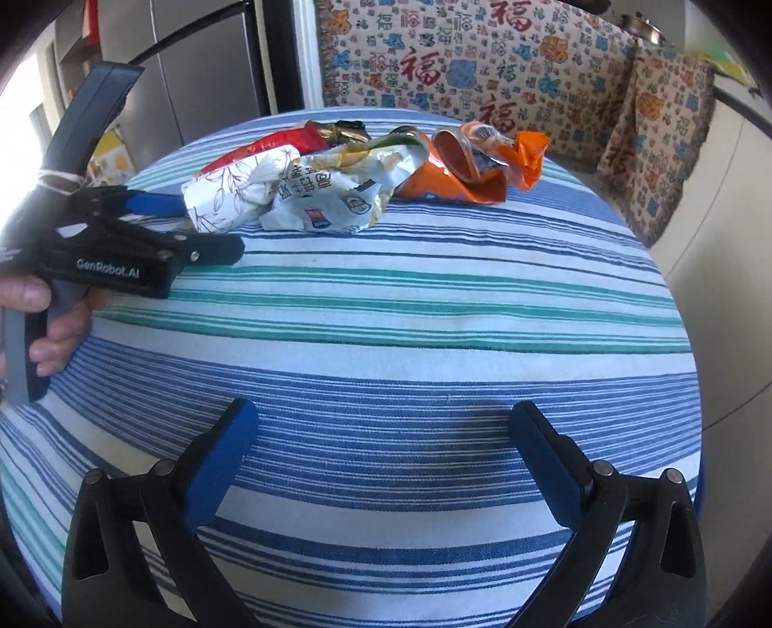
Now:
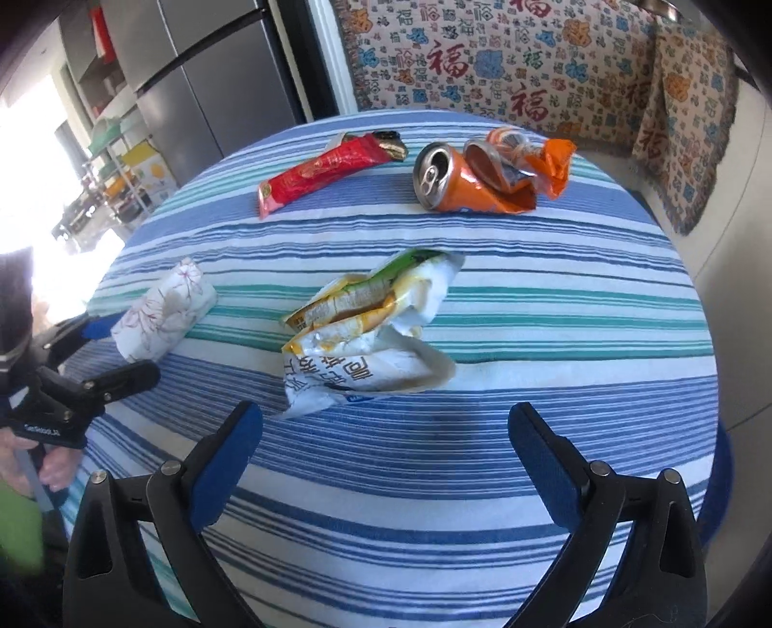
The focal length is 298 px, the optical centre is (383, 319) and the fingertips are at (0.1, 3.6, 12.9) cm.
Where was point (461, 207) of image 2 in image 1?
[426, 193]
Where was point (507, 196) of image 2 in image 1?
[475, 187]
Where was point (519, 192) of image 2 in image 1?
[489, 182]
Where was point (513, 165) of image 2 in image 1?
[484, 153]
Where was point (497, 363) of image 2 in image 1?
[468, 352]
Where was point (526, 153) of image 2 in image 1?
[498, 144]
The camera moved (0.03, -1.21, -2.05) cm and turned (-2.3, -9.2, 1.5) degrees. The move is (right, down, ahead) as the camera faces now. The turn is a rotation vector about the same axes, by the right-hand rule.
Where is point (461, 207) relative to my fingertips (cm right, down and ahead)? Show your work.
Same point in image 1: (426, 193)
Lens distortion: small
With the camera's turn undone = (426, 193) rotated by (2.3, 9.2, -1.5) degrees = (474, 172)
Shift in y = 172 - 207 = -35 px
Pixels from centre = 172 - 319 = -147 px
Depth = (focal length * move down - pixels from centre * move ahead) / shift = (298 * (-1.21) - (-147) * (-2.05)) / (-35) = (-360.58 - 301.35) / (-35) = -661.93 / (-35) = 18.9 cm
Right of the camera: about 5.3 cm
Down from the camera: about -7.7 cm
Offset = (right, down, depth) - fingertips = (5.3, -7.7, 18.9) - (0.1, 3.6, 12.9) = (5.2, -11.3, 6.0) cm
Between the fingers? no
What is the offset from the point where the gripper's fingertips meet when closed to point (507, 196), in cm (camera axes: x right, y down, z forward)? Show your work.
Same point in image 1: (475, 187)
Lens distortion: noticeable, but triangulation still works here
With the camera's turn undone = (475, 187) rotated by (2.3, 9.2, -1.5) degrees = (529, 160)
Shift in y = 160 - 196 = -36 px
Pixels from centre = 160 - 319 = -159 px
Depth = (focal length * move down - pixels from centre * move ahead) / shift = (298 * (-1.21) - (-159) * (-2.05)) / (-36) = (-360.58 - 325.95) / (-36) = -686.53 / (-36) = 19.1 cm
Right of the camera: about 9.1 cm
Down from the camera: about -9.0 cm
Offset = (right, down, depth) - fingertips = (9.1, -9.0, 19.1) - (0.1, 3.6, 12.9) = (9.0, -12.6, 6.2) cm
Between the fingers? no
